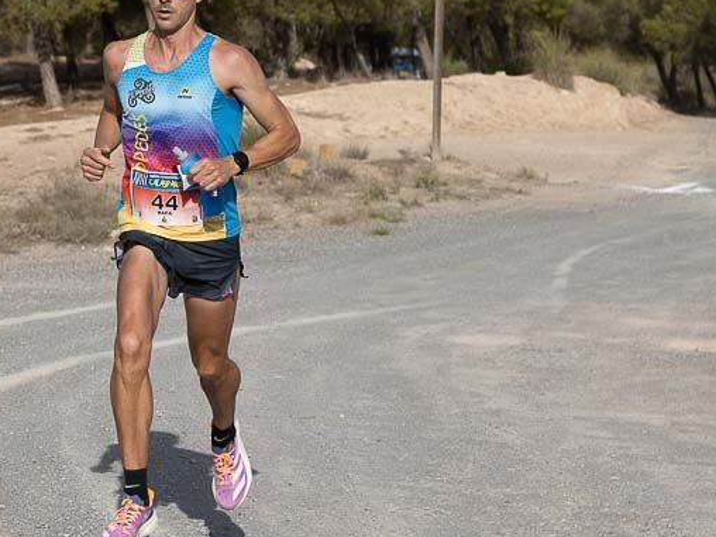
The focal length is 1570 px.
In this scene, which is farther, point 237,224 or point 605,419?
point 605,419

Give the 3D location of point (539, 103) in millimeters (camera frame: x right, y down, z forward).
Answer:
(5150, -4738, 45862)

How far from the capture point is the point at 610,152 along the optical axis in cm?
3598

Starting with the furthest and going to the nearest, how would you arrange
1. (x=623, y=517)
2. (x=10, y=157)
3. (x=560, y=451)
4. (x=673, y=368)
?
(x=10, y=157), (x=673, y=368), (x=560, y=451), (x=623, y=517)

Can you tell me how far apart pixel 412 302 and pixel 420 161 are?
16.2m

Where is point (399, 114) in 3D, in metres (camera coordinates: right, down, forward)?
(1.03, -3.87, 39.85)

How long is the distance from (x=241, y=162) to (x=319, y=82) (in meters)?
44.6

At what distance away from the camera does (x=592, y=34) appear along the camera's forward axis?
76.8m

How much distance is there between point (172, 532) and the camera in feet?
20.3

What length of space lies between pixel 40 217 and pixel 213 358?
14641 millimetres

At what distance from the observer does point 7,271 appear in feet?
54.4

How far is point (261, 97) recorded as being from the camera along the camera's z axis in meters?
5.72

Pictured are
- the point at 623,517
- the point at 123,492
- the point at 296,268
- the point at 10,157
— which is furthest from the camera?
the point at 10,157

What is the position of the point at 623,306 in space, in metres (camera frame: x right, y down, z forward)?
(2.33, 0.33, 14.30)

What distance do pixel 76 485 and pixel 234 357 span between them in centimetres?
424

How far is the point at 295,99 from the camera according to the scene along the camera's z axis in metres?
41.6

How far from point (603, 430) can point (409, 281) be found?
7.20m

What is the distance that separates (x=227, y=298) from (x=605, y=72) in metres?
51.1

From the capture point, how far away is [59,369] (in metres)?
10.2

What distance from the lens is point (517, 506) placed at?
690cm

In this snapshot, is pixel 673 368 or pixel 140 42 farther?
pixel 673 368

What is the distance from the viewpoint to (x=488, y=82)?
46.4 metres

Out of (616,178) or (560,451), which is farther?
(616,178)
